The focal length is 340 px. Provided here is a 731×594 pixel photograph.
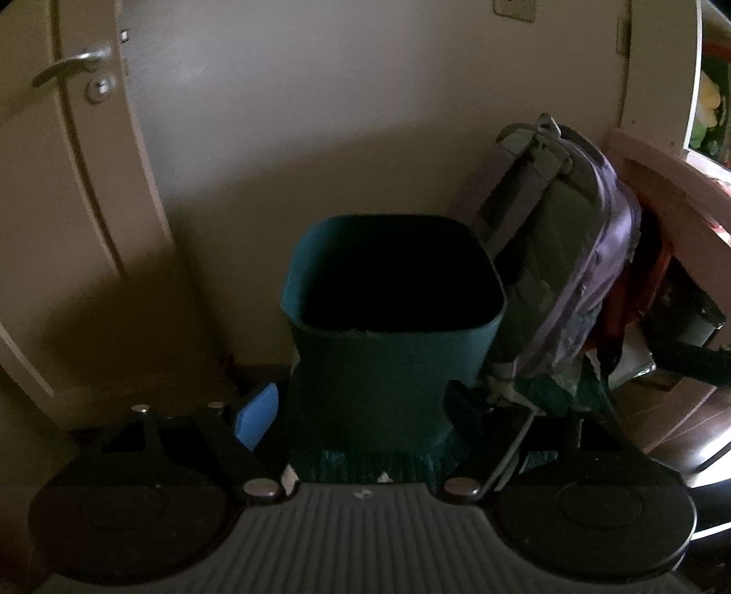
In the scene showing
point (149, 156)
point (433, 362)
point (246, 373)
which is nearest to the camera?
point (433, 362)

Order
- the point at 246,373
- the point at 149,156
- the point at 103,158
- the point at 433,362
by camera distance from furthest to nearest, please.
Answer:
1. the point at 246,373
2. the point at 149,156
3. the point at 103,158
4. the point at 433,362

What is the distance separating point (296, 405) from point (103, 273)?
49.5cm

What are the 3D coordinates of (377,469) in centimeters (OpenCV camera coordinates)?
(2.0, 23.7, 45.5)

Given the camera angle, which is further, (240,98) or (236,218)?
(236,218)

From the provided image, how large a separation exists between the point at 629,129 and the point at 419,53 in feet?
1.518

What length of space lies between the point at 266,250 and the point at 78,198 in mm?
424

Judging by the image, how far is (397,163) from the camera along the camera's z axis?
1.955 feet

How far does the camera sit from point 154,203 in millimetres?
518

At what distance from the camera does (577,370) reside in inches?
22.16

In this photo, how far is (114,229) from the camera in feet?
1.688

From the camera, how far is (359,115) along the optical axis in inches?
20.97

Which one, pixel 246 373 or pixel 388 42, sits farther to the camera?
pixel 246 373

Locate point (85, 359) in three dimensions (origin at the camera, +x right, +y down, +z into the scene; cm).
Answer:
(-73.8, 14.4, 67.7)

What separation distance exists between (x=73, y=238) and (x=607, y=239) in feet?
2.977

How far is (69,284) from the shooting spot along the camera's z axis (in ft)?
1.786

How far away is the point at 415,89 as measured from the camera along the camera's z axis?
1.643ft

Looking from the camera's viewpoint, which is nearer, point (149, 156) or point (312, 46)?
point (312, 46)

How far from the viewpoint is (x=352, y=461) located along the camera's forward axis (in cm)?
46.5

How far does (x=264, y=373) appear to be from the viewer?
99.4cm

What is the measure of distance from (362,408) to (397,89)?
0.505 metres

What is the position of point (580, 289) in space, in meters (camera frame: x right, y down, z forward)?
(0.301, -0.022, 0.405)

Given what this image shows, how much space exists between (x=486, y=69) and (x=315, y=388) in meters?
0.584
